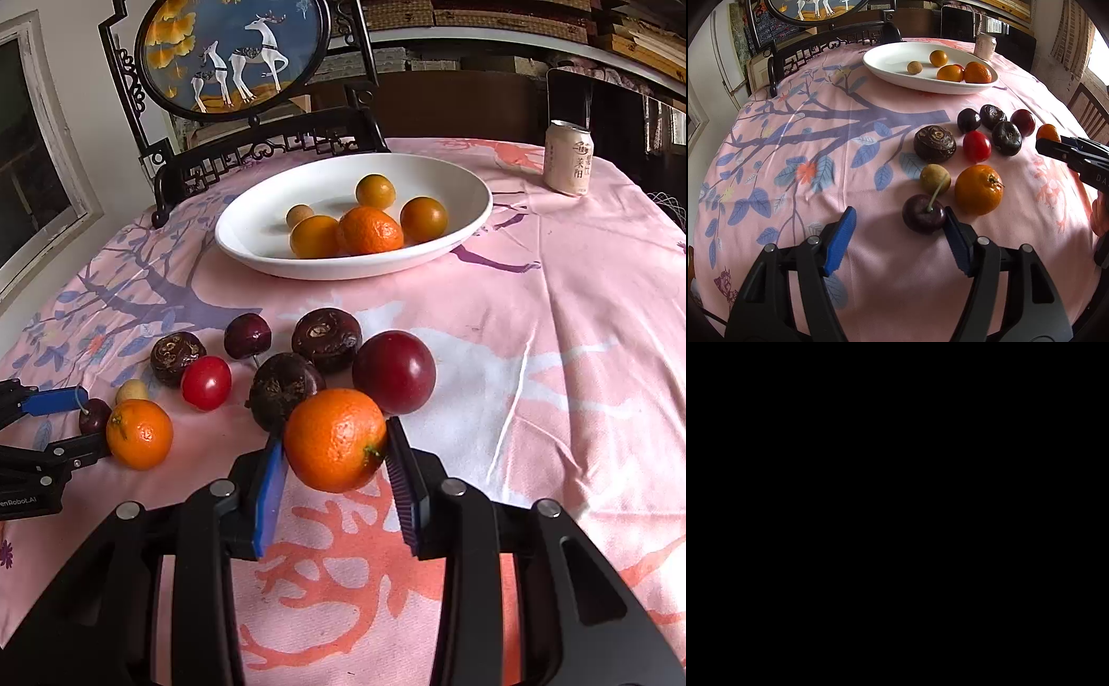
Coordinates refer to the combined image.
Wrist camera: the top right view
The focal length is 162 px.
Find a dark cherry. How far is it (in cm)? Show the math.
Pixel: (923, 214)
Endpoints: (904, 202), (942, 226)
Size in the image = √((942 − 904)² + (226 − 202)²) = 45 px
True size ≈ 3.1 cm
Distance from the camera = focal length × true size / size in the image = 162 × 3.1 / 45 = 11.2 cm
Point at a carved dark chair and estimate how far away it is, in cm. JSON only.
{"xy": [835, 45], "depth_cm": 32.2}
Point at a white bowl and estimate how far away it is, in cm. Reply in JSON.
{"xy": [887, 65], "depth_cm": 26.9}
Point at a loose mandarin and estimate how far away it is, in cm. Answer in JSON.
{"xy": [978, 189], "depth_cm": 10.0}
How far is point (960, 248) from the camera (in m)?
0.075
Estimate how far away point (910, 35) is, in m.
0.840
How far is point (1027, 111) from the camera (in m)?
0.158
